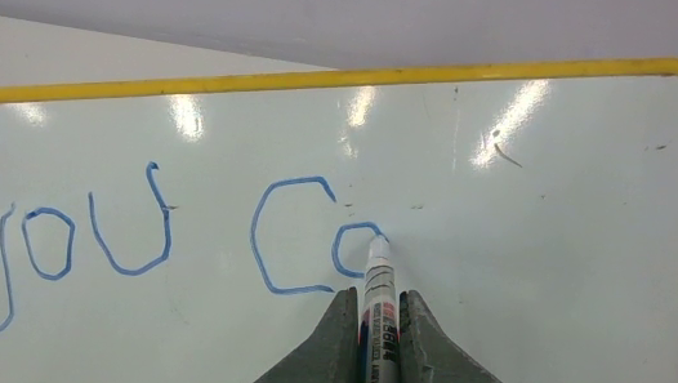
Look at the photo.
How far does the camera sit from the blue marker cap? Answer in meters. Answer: Blue marker cap not visible.
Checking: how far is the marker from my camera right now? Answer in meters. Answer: 0.110 m.
